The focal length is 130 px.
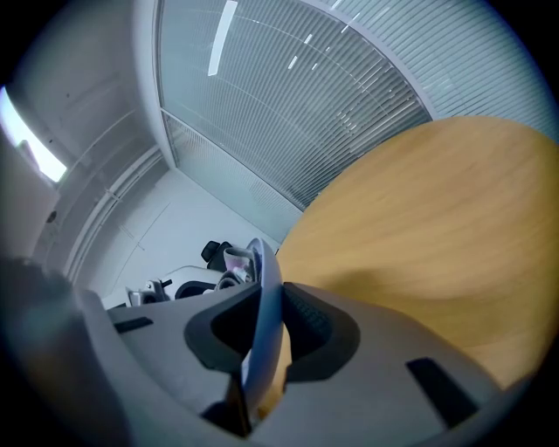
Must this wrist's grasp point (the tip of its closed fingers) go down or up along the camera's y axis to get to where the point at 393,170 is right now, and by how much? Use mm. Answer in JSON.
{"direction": "up", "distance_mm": 199}

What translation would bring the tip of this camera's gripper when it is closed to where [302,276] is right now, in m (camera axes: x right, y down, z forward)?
(0.080, 0.121, 0.278)

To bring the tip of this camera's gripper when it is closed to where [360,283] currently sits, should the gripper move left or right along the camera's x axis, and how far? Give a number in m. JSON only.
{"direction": "right", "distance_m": 0.163}

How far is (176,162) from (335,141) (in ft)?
7.087

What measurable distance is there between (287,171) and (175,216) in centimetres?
198.0

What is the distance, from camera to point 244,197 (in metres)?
1.535

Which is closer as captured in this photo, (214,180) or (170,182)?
(214,180)

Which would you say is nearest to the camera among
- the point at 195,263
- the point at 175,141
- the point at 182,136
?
the point at 182,136

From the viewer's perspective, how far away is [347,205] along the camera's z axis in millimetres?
423

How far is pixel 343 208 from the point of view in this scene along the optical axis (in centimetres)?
43.3

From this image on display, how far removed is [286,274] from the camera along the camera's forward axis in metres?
0.470

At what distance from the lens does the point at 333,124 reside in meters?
0.533

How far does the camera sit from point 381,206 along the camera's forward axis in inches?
11.19

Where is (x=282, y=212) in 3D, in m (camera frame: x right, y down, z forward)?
(0.041, -0.074, 1.403)

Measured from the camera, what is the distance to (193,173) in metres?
1.654

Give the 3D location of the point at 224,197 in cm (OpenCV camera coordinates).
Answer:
(-77.2, -31.3, 181.4)

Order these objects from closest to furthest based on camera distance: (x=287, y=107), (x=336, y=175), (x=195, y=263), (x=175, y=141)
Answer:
(x=287, y=107), (x=336, y=175), (x=175, y=141), (x=195, y=263)

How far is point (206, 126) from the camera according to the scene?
2.825ft

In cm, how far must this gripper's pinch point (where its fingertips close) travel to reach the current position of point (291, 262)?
41.2

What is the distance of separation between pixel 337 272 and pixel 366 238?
0.339ft

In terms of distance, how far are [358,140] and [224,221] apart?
199.8cm

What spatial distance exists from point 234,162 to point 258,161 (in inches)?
10.18

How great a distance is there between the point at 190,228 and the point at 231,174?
4.136ft

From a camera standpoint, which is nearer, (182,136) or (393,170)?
(393,170)

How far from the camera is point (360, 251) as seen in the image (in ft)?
0.869

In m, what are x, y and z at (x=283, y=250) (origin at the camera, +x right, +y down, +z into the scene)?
(0.024, 0.153, 0.649)
